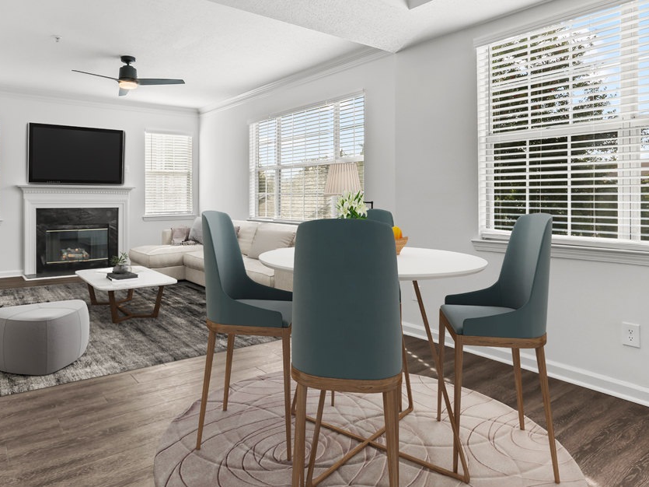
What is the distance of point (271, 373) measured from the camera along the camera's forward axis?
116 inches

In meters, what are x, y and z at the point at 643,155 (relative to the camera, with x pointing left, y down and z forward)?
(-1.79, -0.50, 2.68)

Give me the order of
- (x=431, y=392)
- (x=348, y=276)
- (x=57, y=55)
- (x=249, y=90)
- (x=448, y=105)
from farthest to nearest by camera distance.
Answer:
1. (x=249, y=90)
2. (x=57, y=55)
3. (x=448, y=105)
4. (x=431, y=392)
5. (x=348, y=276)

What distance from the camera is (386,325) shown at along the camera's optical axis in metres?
1.42

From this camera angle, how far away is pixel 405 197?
3987mm

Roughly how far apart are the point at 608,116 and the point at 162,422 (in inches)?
118

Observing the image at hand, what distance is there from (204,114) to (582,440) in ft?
22.6

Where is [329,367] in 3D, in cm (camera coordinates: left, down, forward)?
(-1, 38, 143)

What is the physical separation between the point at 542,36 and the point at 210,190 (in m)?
5.43

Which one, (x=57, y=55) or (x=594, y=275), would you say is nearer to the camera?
(x=594, y=275)

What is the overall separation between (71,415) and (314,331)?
1626 millimetres

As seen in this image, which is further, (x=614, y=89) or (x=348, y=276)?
(x=614, y=89)

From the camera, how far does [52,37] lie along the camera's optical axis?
4192 millimetres

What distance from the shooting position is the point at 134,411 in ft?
7.74

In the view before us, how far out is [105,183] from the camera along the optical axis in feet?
22.6

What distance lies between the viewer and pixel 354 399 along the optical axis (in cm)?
257

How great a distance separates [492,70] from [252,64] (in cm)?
270

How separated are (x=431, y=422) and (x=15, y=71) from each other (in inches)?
233

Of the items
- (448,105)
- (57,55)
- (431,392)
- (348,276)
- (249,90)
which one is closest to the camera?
(348,276)

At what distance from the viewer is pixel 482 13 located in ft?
10.5

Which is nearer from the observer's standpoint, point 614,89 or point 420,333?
point 614,89

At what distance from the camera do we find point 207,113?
7.41m

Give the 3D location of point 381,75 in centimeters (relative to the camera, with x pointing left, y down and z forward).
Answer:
(-52, -156, 434)
